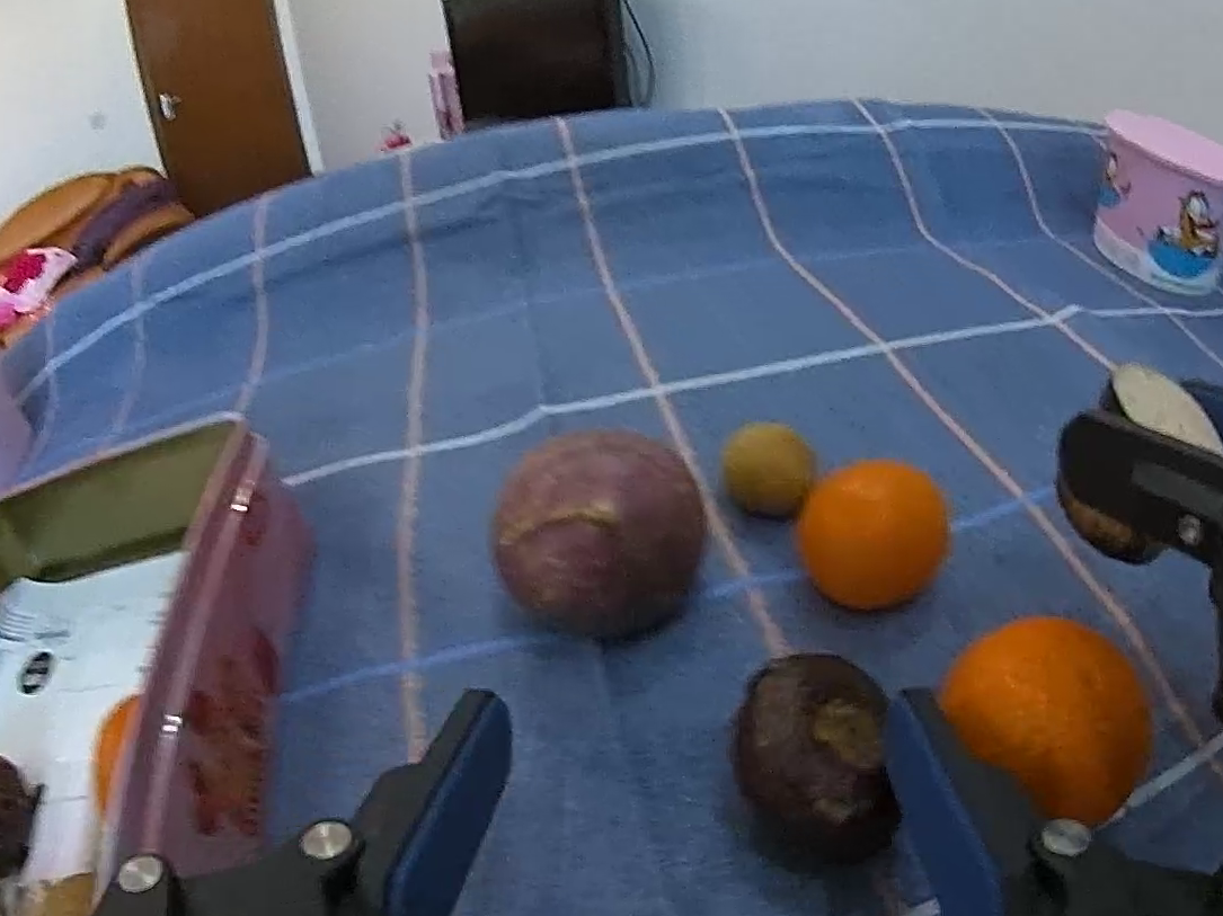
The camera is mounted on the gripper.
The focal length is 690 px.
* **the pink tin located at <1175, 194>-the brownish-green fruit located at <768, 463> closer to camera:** The brownish-green fruit.
